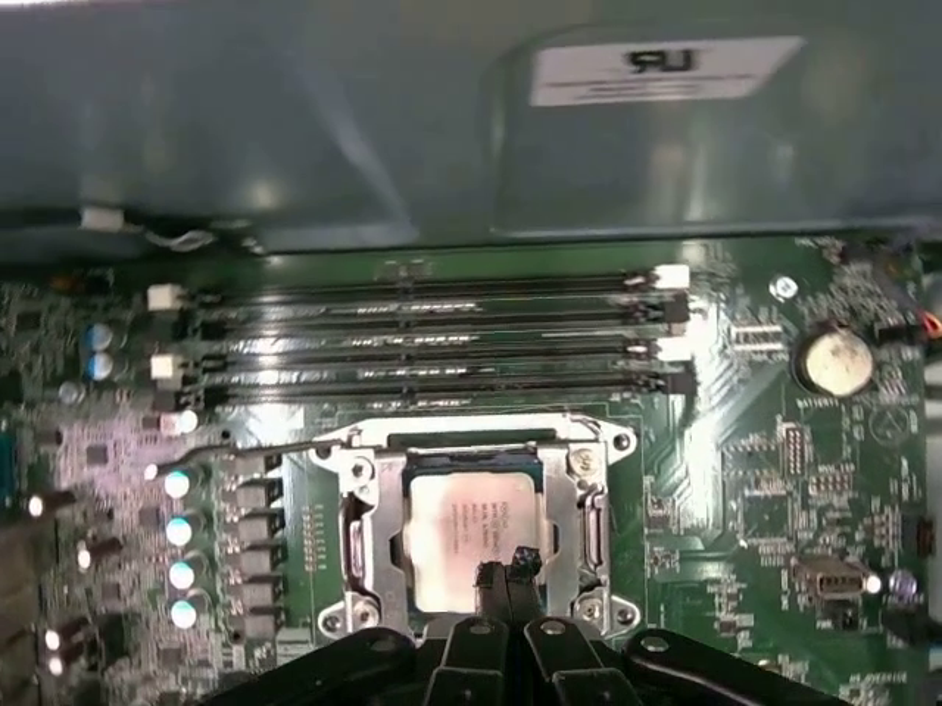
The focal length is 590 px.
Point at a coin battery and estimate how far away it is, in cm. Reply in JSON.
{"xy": [835, 358], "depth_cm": 17.6}
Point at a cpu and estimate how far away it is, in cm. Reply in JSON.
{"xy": [467, 524], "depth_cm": 17.8}
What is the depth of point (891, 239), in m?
0.177
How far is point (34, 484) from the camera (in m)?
0.189
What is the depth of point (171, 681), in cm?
19.0
